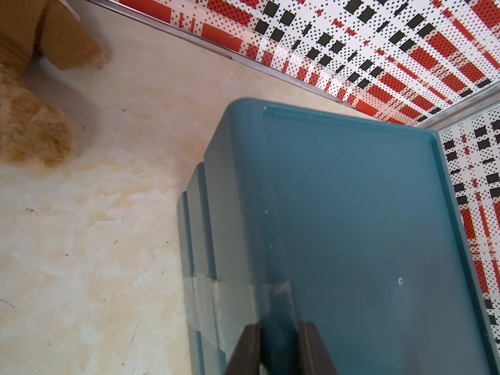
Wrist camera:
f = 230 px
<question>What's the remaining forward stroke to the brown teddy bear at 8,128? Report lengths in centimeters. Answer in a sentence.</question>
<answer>The along-axis distance from the fingertips to the brown teddy bear at 8,128 works out to 13.6 cm.</answer>
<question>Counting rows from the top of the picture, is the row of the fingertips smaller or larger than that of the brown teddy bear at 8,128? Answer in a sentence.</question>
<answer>The row number is larger for the fingertips.</answer>
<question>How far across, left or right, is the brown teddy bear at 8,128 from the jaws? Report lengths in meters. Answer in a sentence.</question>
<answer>I need to move sideways to line up with the brown teddy bear at 8,128, and the move is 0.222 m to the left.</answer>
